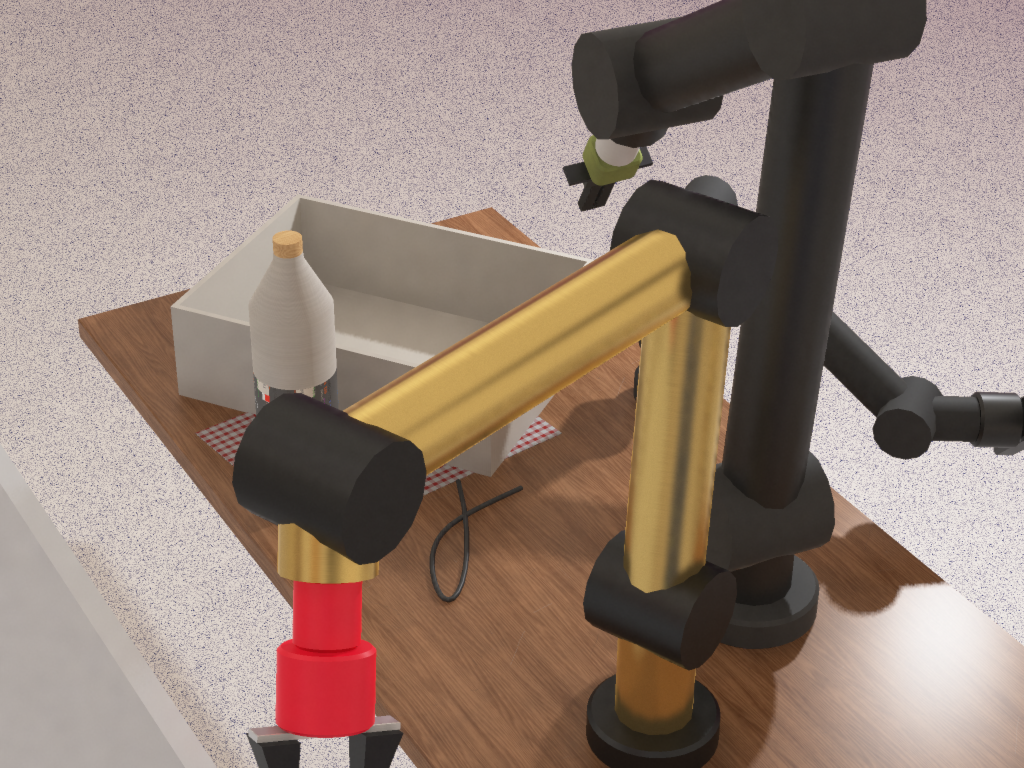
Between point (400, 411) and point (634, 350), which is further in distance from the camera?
point (634, 350)

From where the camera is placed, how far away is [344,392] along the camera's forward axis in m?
2.332

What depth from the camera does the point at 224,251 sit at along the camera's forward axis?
4076 mm

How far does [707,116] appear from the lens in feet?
6.640

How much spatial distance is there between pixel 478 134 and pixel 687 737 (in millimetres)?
2758

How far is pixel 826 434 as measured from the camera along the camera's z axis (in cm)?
356.1

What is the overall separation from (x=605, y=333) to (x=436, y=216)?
2630 mm

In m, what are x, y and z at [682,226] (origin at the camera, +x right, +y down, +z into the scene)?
(0.135, -0.125, 1.652)

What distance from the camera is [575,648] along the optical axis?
2063 mm

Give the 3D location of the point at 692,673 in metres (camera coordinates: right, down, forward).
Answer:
(0.164, 0.263, 1.893)

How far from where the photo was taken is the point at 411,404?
1.509m

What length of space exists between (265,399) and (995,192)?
2.501 m

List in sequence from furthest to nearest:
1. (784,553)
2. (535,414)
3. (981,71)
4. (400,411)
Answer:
(981,71)
(535,414)
(784,553)
(400,411)

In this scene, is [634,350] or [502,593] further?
[634,350]

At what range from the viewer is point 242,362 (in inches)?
93.41

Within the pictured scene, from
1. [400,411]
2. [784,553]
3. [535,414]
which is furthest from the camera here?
[535,414]

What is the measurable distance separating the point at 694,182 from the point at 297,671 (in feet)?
3.243

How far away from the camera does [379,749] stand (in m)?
1.524

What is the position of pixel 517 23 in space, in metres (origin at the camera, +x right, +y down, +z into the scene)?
(0.013, -0.867, 5.020)

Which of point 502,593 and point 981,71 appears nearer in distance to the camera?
point 502,593

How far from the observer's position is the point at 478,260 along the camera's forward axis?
253.3cm

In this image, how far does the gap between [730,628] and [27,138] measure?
9.323ft

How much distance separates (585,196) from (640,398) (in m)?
0.531
